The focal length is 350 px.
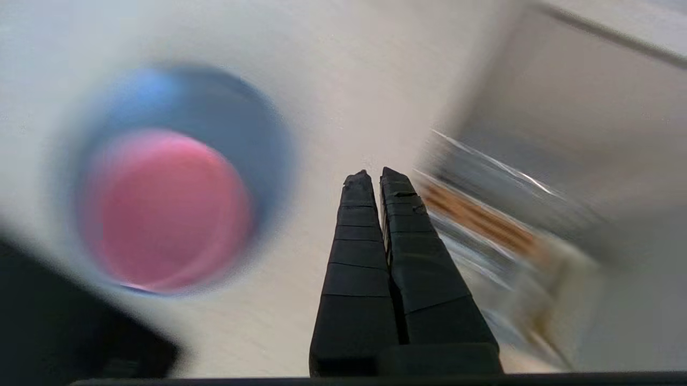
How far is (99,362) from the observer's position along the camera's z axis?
285mm

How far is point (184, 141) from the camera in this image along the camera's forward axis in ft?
1.00

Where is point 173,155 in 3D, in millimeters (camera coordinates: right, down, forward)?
(-145, -36, 303)

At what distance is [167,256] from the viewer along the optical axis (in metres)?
0.30

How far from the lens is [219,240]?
293 mm

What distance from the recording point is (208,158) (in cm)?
30.3

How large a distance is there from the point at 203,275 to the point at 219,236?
0.04 metres

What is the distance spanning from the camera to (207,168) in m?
0.30

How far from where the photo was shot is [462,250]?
59.6 cm

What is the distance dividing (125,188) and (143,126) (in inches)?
2.25

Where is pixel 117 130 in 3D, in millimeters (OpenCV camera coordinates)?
(-196, -58, 307)

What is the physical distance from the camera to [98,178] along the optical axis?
30.0cm

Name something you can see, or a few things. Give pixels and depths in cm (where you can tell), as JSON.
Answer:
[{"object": "rack", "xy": [482, 214]}, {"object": "pink bowl", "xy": [167, 209], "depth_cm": 29.7}, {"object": "pale countertop", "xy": [344, 81]}, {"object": "light-blue plate", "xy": [236, 118]}]
